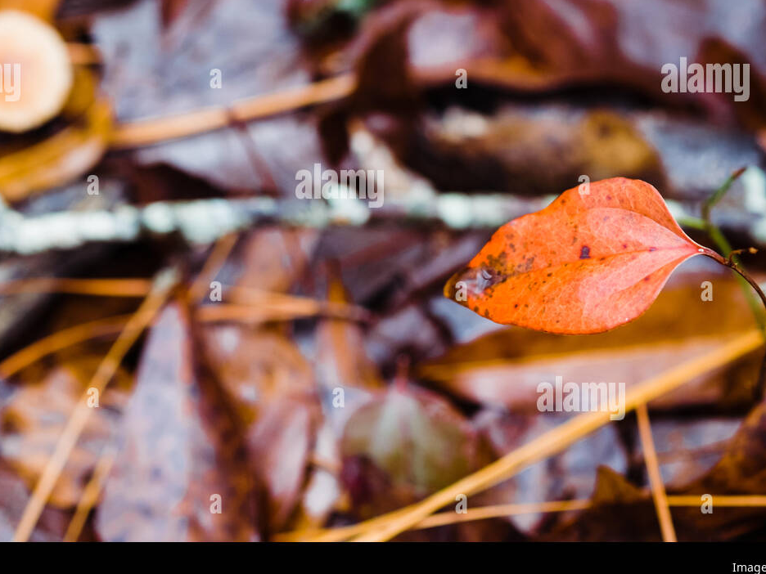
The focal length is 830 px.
Measure the width of the brown dead leaf seen at column 179, row 451 from the image. Use a full sentence.

The span of the brown dead leaf seen at column 179, row 451 from edge to edge is 2.5 cm.

Checking: how far is the brown dead leaf seen at column 179, row 451 from my camera right now? Use a full sentence.

Measured from the camera, the brown dead leaf seen at column 179, row 451 is 16.1 cm away.

Need depth of the small pale mushroom seen at column 6, row 70 from the camera. Use a full sentence.

The range from the camera to the small pale mushroom seen at column 6, row 70 is 19.0 cm.

